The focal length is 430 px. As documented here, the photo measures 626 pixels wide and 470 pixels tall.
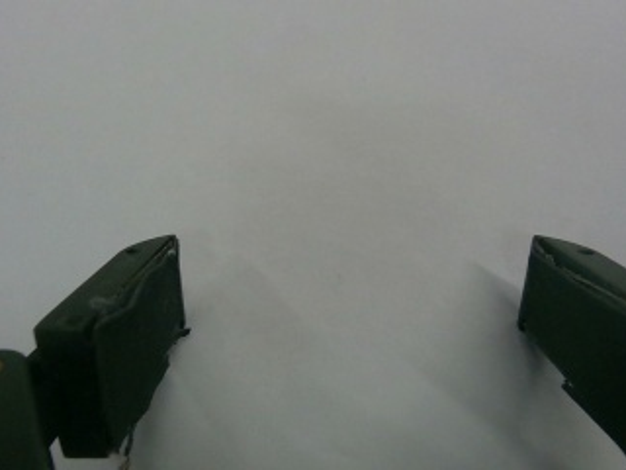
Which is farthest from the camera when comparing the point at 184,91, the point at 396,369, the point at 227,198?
the point at 184,91

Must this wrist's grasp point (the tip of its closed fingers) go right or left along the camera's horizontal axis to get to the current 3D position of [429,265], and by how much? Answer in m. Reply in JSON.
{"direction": "right", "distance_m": 0.020}

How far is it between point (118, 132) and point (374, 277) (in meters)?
0.091

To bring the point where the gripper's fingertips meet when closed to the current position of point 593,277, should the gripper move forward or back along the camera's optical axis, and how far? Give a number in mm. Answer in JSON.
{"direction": "back", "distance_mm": 42}

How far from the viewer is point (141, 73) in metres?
0.145

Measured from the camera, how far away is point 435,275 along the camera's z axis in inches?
4.25

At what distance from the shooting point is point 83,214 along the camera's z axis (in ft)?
0.388

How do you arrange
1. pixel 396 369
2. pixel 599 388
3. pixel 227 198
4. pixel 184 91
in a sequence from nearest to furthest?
pixel 599 388 < pixel 396 369 < pixel 227 198 < pixel 184 91

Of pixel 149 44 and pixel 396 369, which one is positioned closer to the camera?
pixel 396 369

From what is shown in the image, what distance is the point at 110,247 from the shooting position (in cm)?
11.3

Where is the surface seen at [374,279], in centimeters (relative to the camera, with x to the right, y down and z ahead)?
(1.6, 1.1, 10.8)

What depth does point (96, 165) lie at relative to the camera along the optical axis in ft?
0.415

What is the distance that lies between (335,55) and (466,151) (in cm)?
5.7

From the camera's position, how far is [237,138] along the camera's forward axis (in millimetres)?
130

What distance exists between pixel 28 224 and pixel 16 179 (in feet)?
0.058

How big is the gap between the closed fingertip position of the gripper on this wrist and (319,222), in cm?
1.3

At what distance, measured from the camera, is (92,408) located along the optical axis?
5.9 cm

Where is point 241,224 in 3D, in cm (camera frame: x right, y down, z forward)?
(-1.9, -0.3, 11.6)

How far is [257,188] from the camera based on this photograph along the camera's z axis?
121 mm

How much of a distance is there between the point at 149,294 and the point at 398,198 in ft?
0.236

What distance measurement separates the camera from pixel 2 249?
113mm

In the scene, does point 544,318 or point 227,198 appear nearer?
point 544,318

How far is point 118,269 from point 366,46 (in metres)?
0.118

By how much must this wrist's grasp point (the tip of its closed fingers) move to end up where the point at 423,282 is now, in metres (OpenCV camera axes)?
(0.018, 0.006, -0.005)

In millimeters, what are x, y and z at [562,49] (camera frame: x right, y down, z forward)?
(88, -65, 148)

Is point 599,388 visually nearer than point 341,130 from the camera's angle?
Yes

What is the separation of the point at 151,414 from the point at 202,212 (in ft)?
0.170
